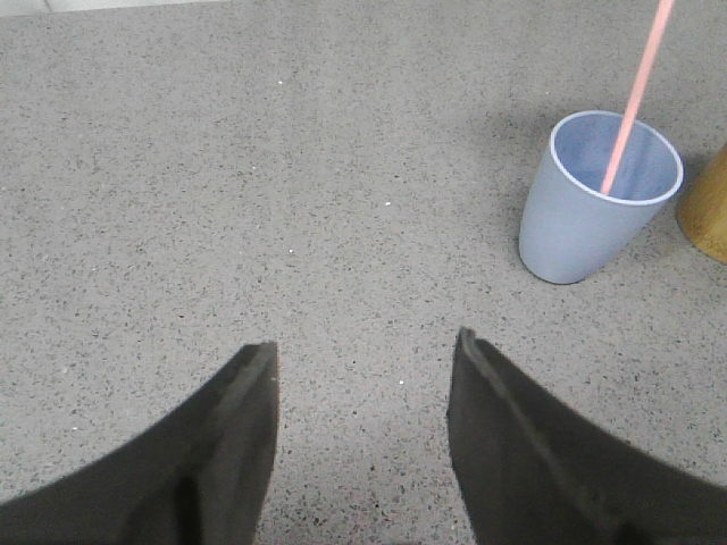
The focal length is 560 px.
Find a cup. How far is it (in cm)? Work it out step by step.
Position in the image: (574, 226)
Opposite edges: (523, 258), (646, 125)
Apparent span = sqrt((646 - 523)^2 + (258 - 125)^2) = 181 px
Actual span: about 11.5 cm
Depth = focal length * actual span / apparent span = 560 * 11.5 / 181 = 35.6 cm
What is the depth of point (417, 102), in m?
0.51
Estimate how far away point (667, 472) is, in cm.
6.9
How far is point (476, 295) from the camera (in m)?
0.39
